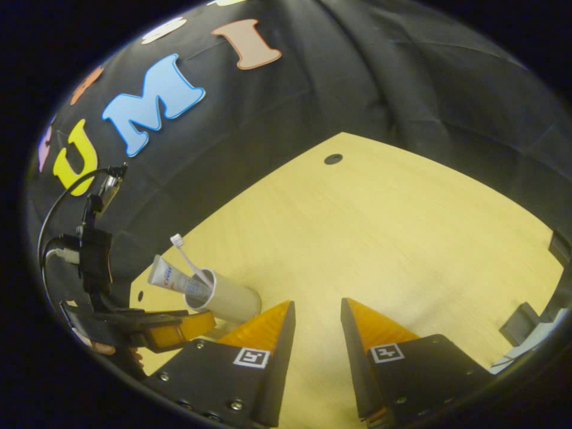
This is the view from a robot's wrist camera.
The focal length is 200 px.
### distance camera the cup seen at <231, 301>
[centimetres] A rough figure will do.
27 cm.

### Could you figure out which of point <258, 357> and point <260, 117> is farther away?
Point <260, 117>.

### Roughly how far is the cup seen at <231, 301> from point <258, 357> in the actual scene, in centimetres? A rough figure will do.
23 cm.

